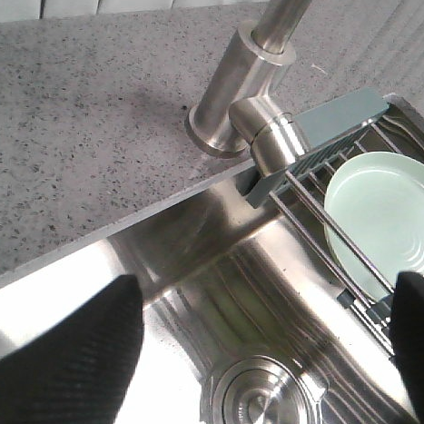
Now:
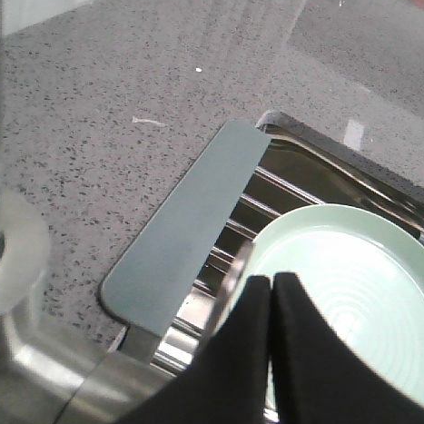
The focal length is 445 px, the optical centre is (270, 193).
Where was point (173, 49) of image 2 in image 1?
[346, 39]
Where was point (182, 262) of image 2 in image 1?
[316, 134]
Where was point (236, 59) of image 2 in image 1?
[385, 58]
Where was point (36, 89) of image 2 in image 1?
hidden
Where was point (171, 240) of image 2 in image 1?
[314, 123]
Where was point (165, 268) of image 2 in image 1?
[307, 132]
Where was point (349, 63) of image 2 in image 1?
out of view
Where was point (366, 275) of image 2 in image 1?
[420, 213]
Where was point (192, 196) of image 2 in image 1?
[331, 111]
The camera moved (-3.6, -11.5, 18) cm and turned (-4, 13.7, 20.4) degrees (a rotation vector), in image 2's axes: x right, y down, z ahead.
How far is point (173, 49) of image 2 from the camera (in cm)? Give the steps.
Same point in image 1: (346, 39)
Lens distortion: small
Corrected for the turn = (346, 39) rotated by (4, -13.7, -20.4) degrees = (176, 5)
Disparity in y = 5 − 49 = -44 px
Pixels from centre = 5 − 193 = -188 px
Depth = (focal length × move down − pixels from centre × move ahead) ÷ disparity = (445 × (-11.5) − (-188) × 18) ÷ (-44) = (-5117.5 − (-3384)) ÷ (-44) = -1733.5 ÷ (-44) = 39.4 cm
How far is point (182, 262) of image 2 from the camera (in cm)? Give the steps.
Same point in image 1: (316, 134)
Lens distortion: small
Corrected for the turn = (316, 134) rotated by (4, -13.7, -20.4) degrees = (181, 108)
Disparity in y = 108 − 262 = -154 px
Pixels from centre = 108 − 193 = -85 px
Depth = (focal length × move down − pixels from centre × move ahead) ÷ disparity = (445 × (-11.5) − (-85) × 18) ÷ (-154) = (-5117.5 − (-1530)) ÷ (-154) = -3587.5 ÷ (-154) = 23.3 cm
